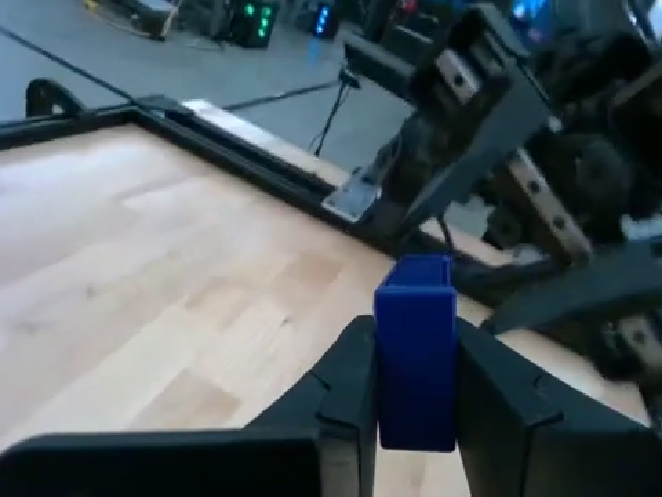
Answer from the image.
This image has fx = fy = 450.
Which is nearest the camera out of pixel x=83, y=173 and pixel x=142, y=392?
Pixel x=142, y=392.
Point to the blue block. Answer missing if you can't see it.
x=414, y=351
